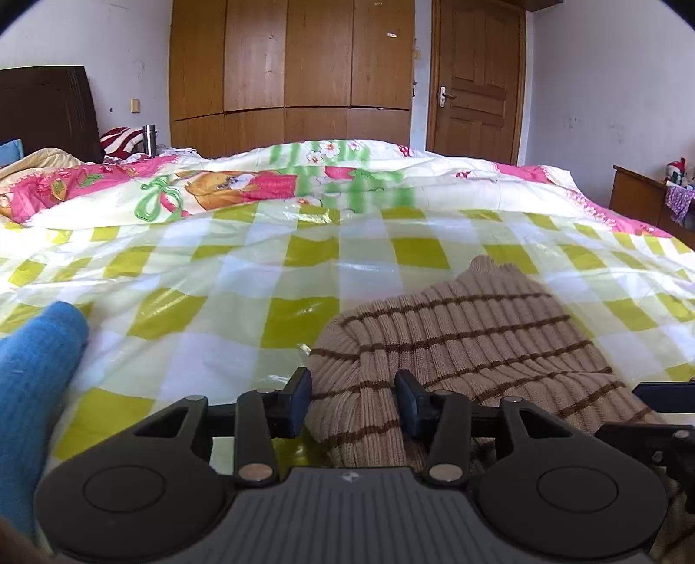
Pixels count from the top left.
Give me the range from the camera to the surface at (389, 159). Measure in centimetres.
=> 88.1 cm
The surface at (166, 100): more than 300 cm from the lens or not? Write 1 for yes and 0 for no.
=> 0
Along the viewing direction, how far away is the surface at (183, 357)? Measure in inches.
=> 7.4 in
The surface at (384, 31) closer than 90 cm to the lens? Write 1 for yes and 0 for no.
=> 0
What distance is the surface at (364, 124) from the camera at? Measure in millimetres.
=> 1891 mm
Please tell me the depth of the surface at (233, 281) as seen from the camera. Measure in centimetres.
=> 26.9 cm
